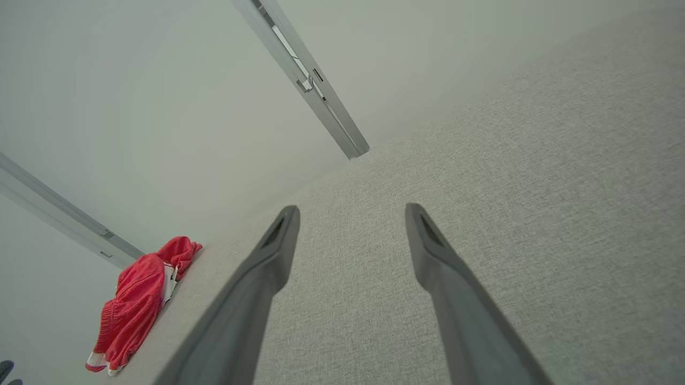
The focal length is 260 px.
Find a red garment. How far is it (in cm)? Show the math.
Pixel: (141, 300)
Opposite edges: (116, 289), (157, 315)
Size in pixels = sqrt((157 - 116)^2 + (315 - 289)^2) = 49 px
Physical size ≈ 8.8 cm
Distance = focal length * physical size / size in pixels = 260 * 8.8 / 49 = 46.7 cm
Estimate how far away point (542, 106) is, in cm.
28.4
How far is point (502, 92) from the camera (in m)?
0.358
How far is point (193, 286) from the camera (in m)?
0.464
